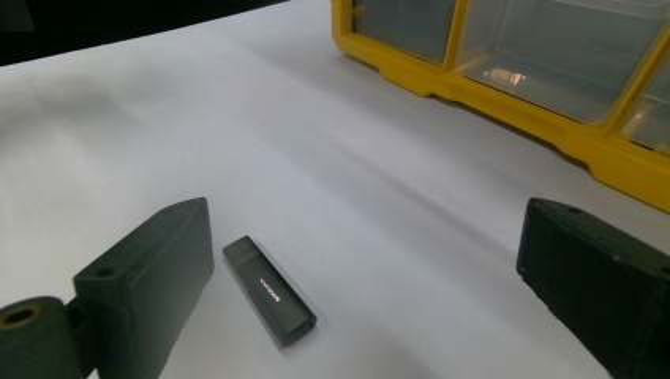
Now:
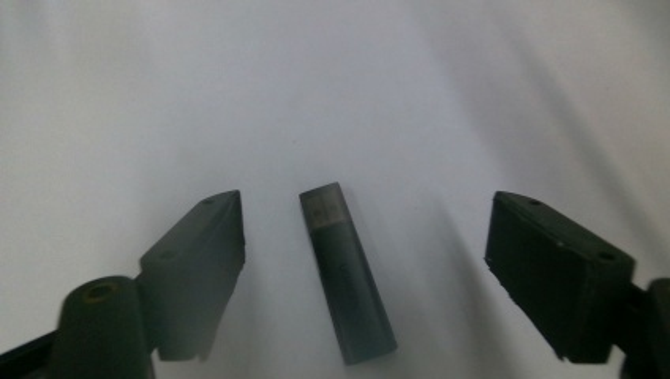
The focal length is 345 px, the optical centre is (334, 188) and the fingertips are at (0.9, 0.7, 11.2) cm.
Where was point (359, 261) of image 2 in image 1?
[275, 274]
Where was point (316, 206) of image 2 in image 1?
[236, 251]
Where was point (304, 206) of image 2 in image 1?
[226, 255]
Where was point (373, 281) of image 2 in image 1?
[288, 284]
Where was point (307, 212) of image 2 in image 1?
[230, 257]
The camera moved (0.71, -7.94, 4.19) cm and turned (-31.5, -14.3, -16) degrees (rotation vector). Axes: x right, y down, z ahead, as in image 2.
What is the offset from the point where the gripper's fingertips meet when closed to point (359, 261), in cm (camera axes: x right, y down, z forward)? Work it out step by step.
In image 1: (275, 274)
Lens distortion: small
With the camera's turn undone = (275, 274) rotated by (31.5, 14.3, 16) degrees = (368, 73)
Shift in y = 73 - 261 = -188 px
Pixels from centre = 73 - 188 = -115 px
Depth = (focal length * move down - pixels from centre * move ahead) / shift = (345 * (-7.94) - (-115) * 4.19) / (-188) = (-2739.3 - (-481.85)) / (-188) = -2257.45 / (-188) = 12.0 cm
Right of the camera = (x - centre x) * depth / focal length = (359 - 334) * 12.0 / 345 = 0.9 cm
Down from the camera = (y - centre y) * depth / focal length = (261 - 188) * 12.0 / 345 = 2.5 cm
Offset = (right, down, depth) - fingertips = (0.9, 2.5, 12.0) - (0.9, 0.7, 11.2) = (0.0, 1.8, 0.8) cm
Would the fingertips close on that exact spot? no
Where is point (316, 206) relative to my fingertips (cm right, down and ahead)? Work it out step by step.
In image 1: (236, 251)
Lens distortion: small
With the camera's turn undone = (236, 251) rotated by (31.5, 14.3, 16) degrees = (336, 38)
Shift in y = 38 - 206 = -168 px
Pixels from centre = 38 - 188 = -150 px
Depth = (focal length * move down - pixels from centre * move ahead) / shift = (345 * (-7.94) - (-150) * 4.19) / (-168) = (-2739.3 - (-628.5)) / (-168) = -2110.8 / (-168) = 12.6 cm
Right of the camera = (x - centre x) * depth / focal length = (316 - 334) * 12.6 / 345 = -0.7 cm
Down from the camera = (y - centre y) * depth / focal length = (206 - 188) * 12.6 / 345 = 0.7 cm
Offset = (right, down, depth) - fingertips = (-0.7, 0.7, 12.6) - (0.9, 0.7, 11.2) = (-1.6, 0.0, 1.4) cm
Would the fingertips close on that exact spot? maybe
